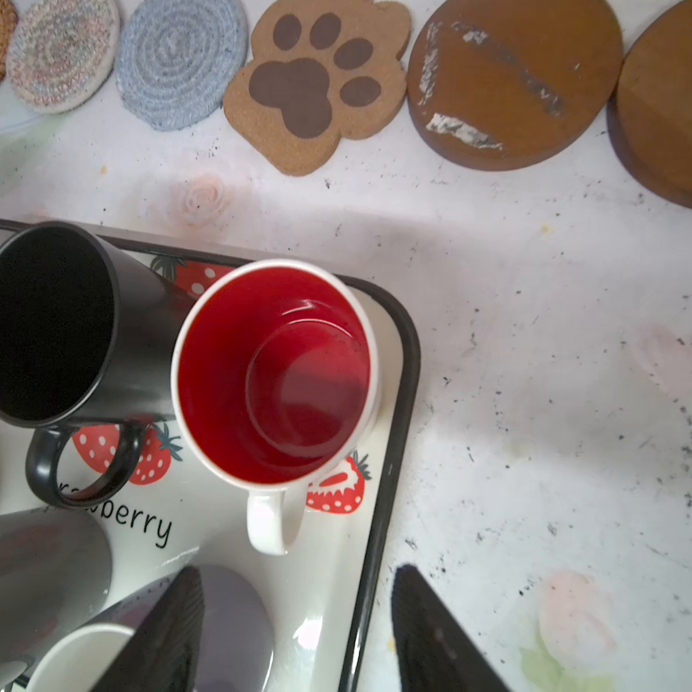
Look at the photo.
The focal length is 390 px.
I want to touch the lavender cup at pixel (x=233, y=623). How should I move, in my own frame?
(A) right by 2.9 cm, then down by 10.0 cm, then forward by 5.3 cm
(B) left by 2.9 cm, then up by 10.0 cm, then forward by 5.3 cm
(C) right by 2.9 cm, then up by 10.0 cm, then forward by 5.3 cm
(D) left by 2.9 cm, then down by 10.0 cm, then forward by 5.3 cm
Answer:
(D)
